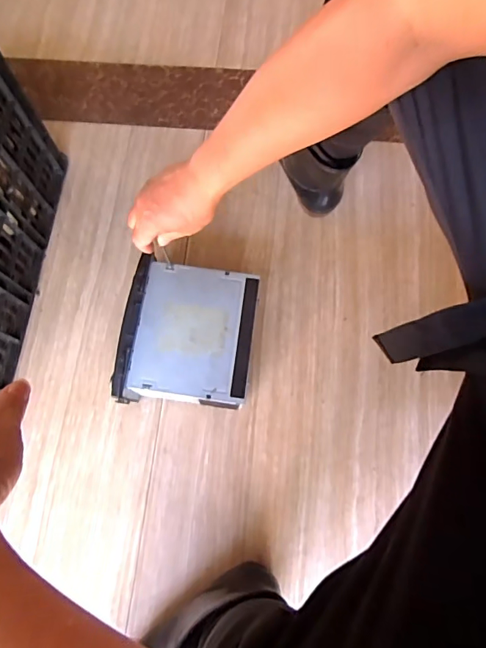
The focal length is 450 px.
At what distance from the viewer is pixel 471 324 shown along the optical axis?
35.3 centimetres

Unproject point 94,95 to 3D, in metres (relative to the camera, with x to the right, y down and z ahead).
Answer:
(-0.298, -0.458, 0.844)

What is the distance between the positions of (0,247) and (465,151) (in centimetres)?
60.8

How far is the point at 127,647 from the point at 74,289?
0.648m

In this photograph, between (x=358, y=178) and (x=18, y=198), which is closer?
(x=18, y=198)

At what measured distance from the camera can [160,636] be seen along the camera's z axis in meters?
0.594

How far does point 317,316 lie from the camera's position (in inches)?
28.76

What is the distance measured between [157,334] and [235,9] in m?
0.798

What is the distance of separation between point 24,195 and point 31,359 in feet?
0.858

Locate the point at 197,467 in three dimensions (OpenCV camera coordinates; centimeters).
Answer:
(-6.9, 20.5, 68.4)

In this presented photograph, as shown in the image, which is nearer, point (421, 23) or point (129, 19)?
point (421, 23)

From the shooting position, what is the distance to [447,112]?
1.117 ft

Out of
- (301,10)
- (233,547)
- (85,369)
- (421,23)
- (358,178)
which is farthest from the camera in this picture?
(301,10)

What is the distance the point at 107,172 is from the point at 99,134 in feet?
0.255

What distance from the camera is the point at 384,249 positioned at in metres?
0.761

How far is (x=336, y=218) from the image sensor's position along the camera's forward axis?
77.8 centimetres

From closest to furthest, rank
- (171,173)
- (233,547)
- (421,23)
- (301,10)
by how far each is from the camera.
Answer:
(421,23)
(171,173)
(233,547)
(301,10)

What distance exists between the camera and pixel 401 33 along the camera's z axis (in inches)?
11.00

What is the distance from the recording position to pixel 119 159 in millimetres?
838

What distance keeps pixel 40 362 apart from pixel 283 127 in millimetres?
551

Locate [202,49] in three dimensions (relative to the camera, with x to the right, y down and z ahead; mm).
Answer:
(-85, -566, 867)

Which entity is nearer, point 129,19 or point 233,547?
point 233,547

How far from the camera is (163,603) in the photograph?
0.632m
